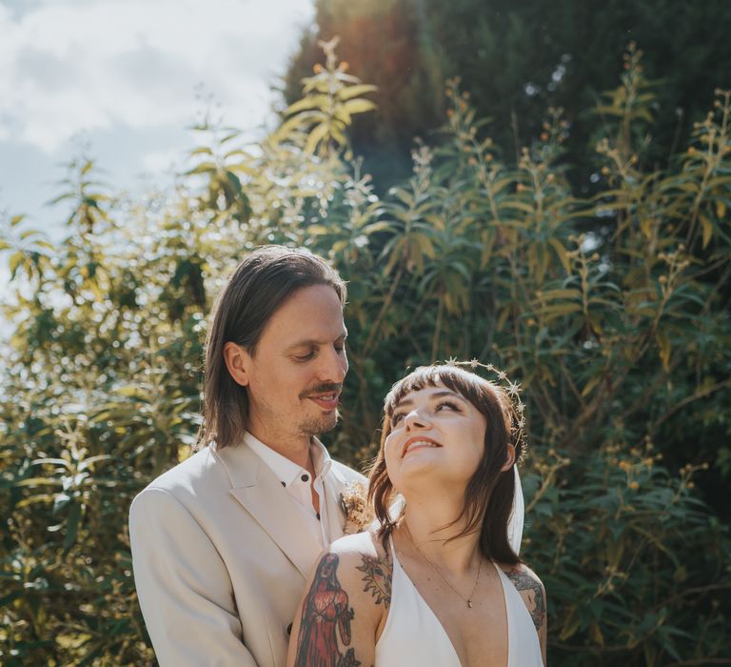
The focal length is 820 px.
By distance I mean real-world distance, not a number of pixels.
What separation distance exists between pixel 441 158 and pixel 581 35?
1861 mm

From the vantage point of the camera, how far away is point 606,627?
14.1ft

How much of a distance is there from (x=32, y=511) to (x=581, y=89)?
18.3ft

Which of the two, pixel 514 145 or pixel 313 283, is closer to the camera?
pixel 313 283

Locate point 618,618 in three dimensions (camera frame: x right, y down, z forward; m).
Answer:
(1.28, 1.45, 4.16)

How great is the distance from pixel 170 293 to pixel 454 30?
4.25 m

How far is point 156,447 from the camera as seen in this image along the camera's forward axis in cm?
370

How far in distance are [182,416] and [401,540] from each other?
156 cm

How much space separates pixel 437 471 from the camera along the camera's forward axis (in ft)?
7.71

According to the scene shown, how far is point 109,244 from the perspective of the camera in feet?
15.3

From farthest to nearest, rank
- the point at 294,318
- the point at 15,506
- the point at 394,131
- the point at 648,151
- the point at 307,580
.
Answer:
the point at 394,131 > the point at 648,151 > the point at 15,506 > the point at 294,318 > the point at 307,580

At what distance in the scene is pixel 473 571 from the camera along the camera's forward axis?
2.53m

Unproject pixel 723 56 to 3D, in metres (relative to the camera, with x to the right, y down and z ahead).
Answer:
(2.95, -2.28, 6.77)

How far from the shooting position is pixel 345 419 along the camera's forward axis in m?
4.20

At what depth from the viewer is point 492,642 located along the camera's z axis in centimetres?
237

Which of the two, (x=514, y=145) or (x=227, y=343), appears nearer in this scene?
(x=227, y=343)

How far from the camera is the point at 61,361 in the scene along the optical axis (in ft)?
16.0

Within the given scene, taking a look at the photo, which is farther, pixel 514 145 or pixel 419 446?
pixel 514 145

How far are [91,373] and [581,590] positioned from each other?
2.74 metres

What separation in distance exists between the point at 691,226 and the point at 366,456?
2.04 m

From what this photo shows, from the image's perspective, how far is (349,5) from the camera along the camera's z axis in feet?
25.5

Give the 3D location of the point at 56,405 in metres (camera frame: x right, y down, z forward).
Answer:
(-1.56, 0.36, 4.13)

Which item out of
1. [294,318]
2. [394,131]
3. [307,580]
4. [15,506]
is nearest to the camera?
[307,580]
